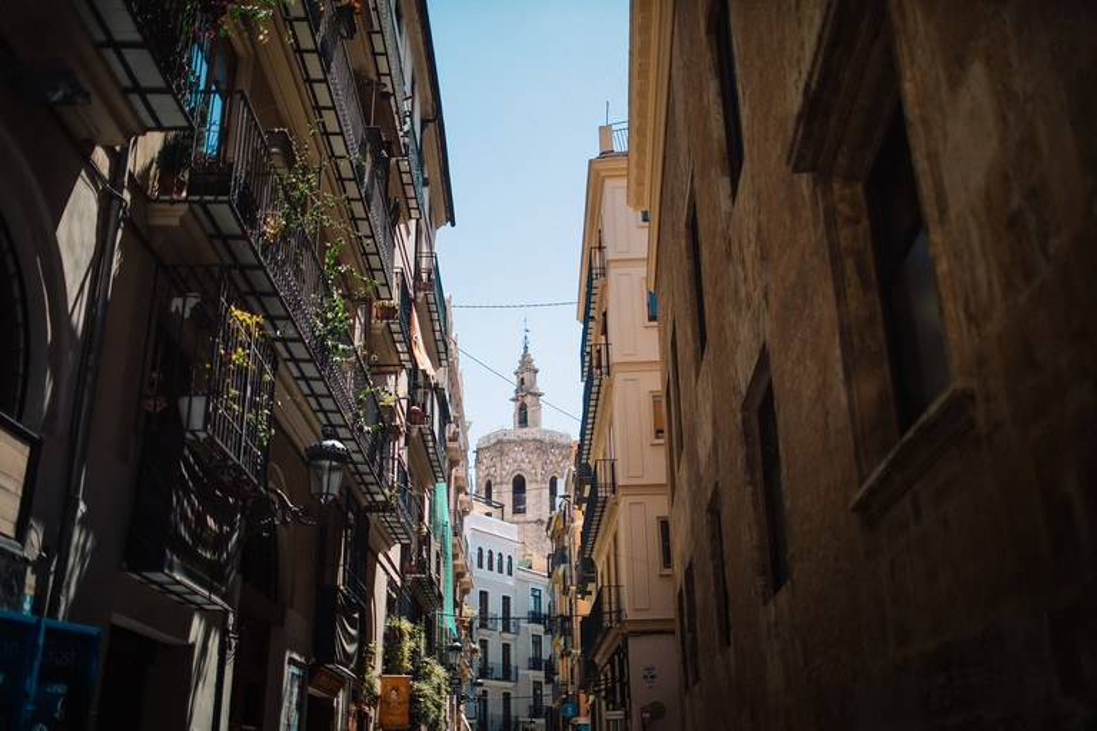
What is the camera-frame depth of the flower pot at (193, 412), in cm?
824.2
